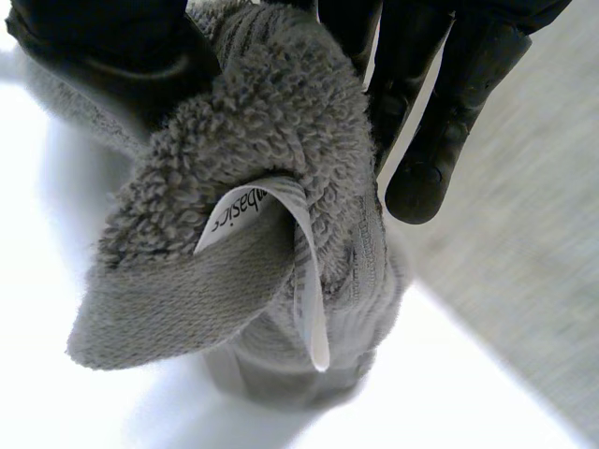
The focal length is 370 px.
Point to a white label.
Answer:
(309, 280)

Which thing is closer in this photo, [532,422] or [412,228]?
[532,422]

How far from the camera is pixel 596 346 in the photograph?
485 millimetres

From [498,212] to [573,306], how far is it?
6.16 inches

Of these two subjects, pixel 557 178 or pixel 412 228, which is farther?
pixel 412 228

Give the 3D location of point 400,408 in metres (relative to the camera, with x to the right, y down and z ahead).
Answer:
(0.110, 0.199, 0.389)

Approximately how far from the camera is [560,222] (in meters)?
0.492

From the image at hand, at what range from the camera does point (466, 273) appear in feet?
1.873

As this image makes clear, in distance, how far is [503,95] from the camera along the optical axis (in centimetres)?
51.3

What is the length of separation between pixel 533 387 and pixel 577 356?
0.071m

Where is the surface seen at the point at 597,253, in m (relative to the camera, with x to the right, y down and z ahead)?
(0.390, 0.041, 0.472)

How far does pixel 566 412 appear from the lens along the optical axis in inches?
19.84

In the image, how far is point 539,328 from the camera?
1.709ft

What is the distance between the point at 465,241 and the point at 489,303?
99 millimetres

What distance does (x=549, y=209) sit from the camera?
1.631 ft

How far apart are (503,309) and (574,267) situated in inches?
4.34

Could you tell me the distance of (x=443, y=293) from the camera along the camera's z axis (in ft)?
1.927
